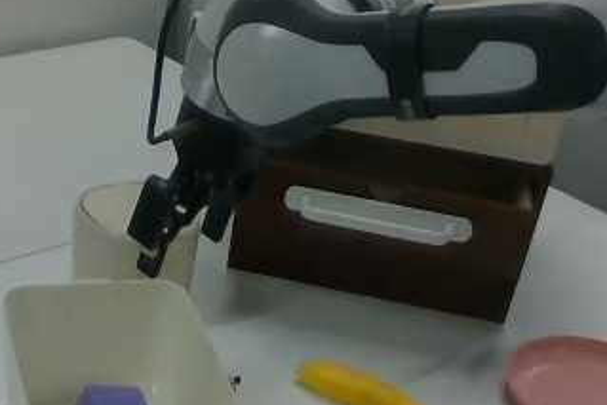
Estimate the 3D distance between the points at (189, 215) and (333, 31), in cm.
28.4
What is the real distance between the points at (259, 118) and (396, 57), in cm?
10.3
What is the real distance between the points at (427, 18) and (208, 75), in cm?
23.5
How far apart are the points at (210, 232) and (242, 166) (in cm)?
13.7
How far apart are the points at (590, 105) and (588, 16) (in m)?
0.051
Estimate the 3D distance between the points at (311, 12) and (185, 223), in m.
0.278
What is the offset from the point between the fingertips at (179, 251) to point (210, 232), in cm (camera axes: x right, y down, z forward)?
2.9, -1.9, 2.6
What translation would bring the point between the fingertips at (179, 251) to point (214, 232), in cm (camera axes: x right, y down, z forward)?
3.2, -1.9, 2.3
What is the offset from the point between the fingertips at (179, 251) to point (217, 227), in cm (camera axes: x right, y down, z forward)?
3.5, -2.4, 1.7
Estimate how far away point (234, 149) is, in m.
0.919
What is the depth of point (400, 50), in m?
0.684
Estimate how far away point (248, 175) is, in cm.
102.9
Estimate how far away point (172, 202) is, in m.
0.934
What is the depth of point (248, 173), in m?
1.028
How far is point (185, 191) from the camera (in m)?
0.947
